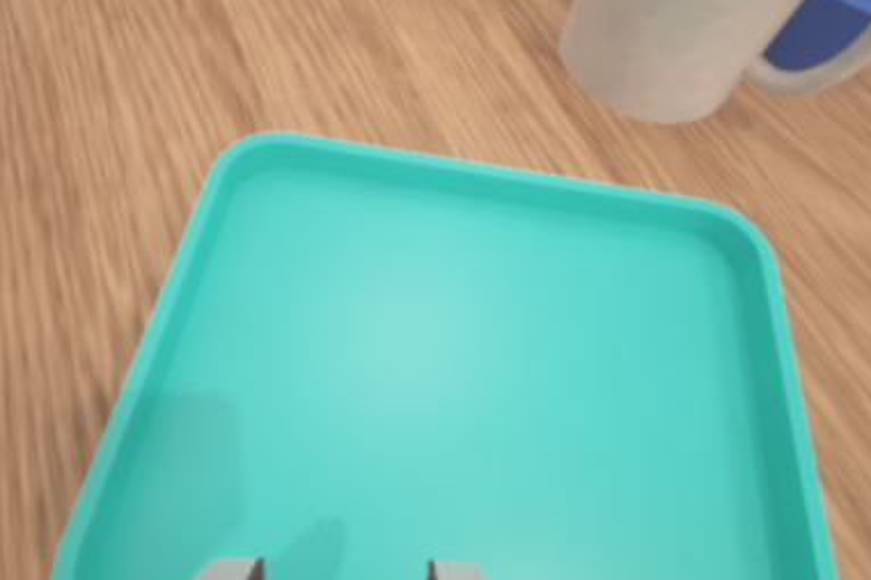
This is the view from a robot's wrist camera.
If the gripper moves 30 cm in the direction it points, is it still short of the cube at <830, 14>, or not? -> No.
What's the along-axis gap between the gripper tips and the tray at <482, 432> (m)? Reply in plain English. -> The remaining forward travel before the fingers are even with the tray at <482, 432> is 0.091 m.
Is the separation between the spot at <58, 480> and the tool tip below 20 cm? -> Yes.
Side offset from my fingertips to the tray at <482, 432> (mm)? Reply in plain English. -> The off-center distance of the tray at <482, 432> from the gripper centerline is 39 mm right.
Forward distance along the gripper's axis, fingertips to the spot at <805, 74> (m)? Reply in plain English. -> The along-axis distance from the fingertips to the spot at <805, 74> works out to 0.150 m.
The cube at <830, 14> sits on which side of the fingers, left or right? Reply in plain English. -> For alignment with the cube at <830, 14>, the direction of travel is right.
